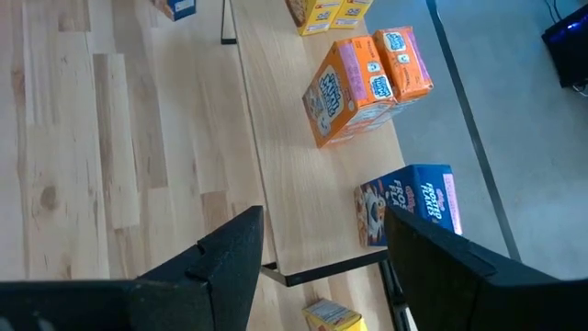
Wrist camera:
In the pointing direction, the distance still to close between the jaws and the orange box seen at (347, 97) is 187 millimetres.
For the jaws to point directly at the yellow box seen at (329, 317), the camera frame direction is down.
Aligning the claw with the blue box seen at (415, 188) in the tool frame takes 91 millimetres right and 56 millimetres down.
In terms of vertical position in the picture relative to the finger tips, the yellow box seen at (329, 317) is further down.
